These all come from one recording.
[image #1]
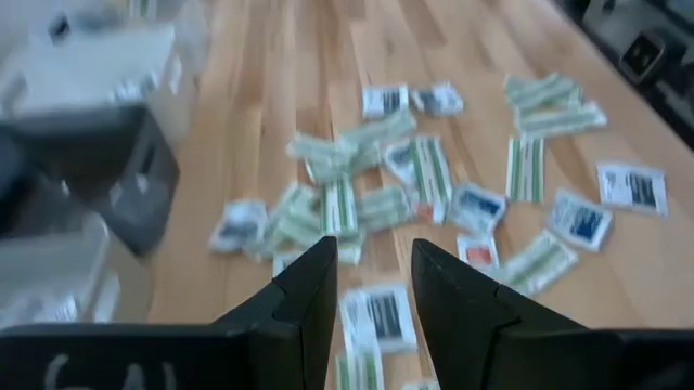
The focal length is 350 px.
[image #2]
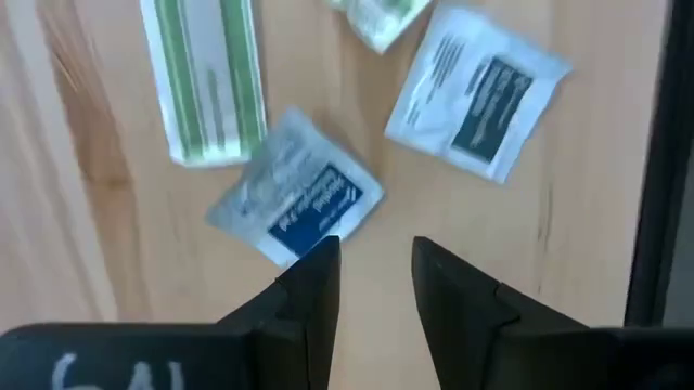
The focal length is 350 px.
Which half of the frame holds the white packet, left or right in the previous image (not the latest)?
right
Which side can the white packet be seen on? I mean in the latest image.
right
